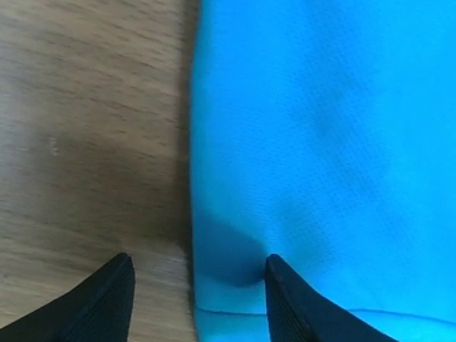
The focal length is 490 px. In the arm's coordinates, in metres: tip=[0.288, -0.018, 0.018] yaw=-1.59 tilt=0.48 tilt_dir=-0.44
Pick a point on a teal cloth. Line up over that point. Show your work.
Teal cloth: at (405, 79)
Going straight down, the gripper lands at: (193, 258)
Error right in the image ≈ 0.063 m
Error up in the image ≈ 0.052 m
Image right, in the arm's axes = (cos(yaw), sin(yaw)) = (cos(-1.59), sin(-1.59)) = (-0.019, -1.000)
Image up, in the arm's axes = (-sin(yaw), cos(yaw)) = (1.000, -0.019)
Move = error right × image right + error up × image up = 0.063 × (-0.019, -1.000) + 0.052 × (1.000, -0.019) = (0.051, -0.064) m
Target = tip + move = (0.288, -0.018) + (0.051, -0.064) = (0.339, -0.082) m
Length of the move = √(0.051² + (-0.064)²) = 0.082 m
Lined up before the move (within 0.02 m)? 0.082 ≥ 0.02, so no
